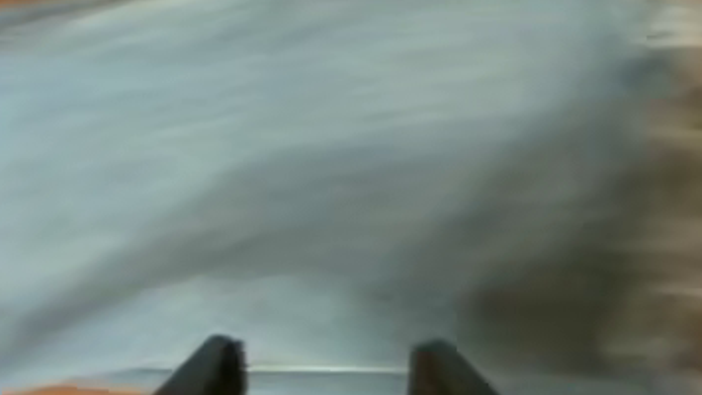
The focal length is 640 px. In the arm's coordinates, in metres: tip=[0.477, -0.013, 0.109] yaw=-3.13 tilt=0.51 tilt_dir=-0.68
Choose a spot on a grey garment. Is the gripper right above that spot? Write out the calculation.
Grey garment: pixel (305, 157)
Going straight down, the gripper lands at: (472, 210)
Gap right in the image ≈ -0.058 m
Gap up in the image ≈ 0.013 m
Image right, in the arm's axes = (cos(yaw), sin(yaw)) = (cos(-3.13), sin(-3.13)) = (-1.000, -0.012)
Image up, in the arm's axes = (-sin(yaw), cos(yaw)) = (0.012, -1.000)
Move = gap right × image right + gap up × image up = -0.058 × (-1.000, -0.012) + 0.013 × (0.012, -1.000) = (0.058, -0.012) m
Goal = tip + move = (0.477, -0.013) + (0.058, -0.012) = (0.535, -0.025) m
Length of the move = √(0.058² + (-0.012)²) = 0.059 m
Lined up (within 0.02 m)? 0.059 ≥ 0.02, so no
